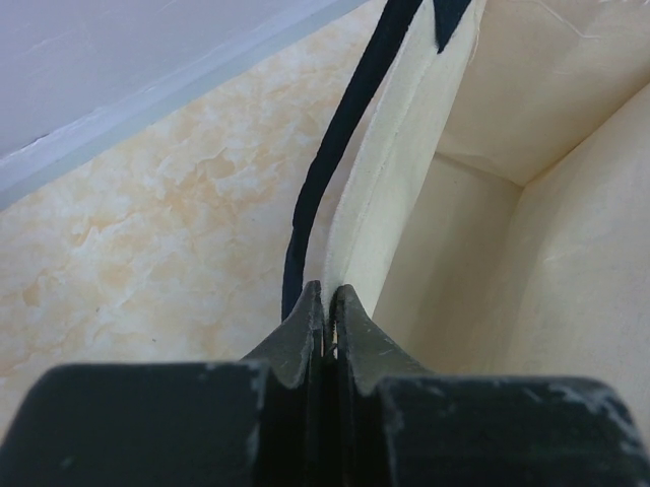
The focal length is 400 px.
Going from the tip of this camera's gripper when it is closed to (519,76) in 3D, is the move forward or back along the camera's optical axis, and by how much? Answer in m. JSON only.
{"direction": "forward", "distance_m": 0.111}

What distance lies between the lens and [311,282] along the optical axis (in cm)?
14.6

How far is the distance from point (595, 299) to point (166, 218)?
346 millimetres

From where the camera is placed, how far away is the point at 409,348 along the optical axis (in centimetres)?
34.5

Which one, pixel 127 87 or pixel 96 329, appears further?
pixel 127 87

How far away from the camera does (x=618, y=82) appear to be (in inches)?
9.48

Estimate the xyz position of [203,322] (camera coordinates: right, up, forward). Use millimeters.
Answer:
(-112, -69, 350)

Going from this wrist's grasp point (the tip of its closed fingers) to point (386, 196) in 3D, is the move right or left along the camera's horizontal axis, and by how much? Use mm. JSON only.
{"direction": "right", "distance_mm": 22}

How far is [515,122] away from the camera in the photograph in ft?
0.980

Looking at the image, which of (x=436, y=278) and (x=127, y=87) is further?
(x=127, y=87)

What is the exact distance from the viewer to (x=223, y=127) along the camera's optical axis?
403 mm

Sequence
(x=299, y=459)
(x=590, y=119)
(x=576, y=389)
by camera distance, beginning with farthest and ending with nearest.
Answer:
(x=590, y=119) > (x=299, y=459) > (x=576, y=389)

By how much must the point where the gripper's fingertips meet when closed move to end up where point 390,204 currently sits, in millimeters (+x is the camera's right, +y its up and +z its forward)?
(26, 37, 26)

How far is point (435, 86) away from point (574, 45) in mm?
117

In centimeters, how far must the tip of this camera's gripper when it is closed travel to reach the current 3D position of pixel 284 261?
22.3

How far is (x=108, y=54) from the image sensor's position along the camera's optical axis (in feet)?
1.169

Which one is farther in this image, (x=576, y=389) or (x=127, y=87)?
(x=127, y=87)

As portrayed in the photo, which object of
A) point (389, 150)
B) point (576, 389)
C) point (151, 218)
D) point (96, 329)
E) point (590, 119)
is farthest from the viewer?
point (151, 218)

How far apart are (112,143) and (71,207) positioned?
74 millimetres

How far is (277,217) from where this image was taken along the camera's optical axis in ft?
1.243

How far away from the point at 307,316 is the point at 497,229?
308mm

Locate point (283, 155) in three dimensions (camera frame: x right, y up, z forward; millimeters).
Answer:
(-46, 88, 397)

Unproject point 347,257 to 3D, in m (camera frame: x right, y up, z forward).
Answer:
(0.006, -0.005, 0.141)

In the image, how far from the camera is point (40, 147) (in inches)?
15.09

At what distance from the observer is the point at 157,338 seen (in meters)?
0.345

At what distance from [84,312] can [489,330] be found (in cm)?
35.1

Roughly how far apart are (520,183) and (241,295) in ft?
0.917
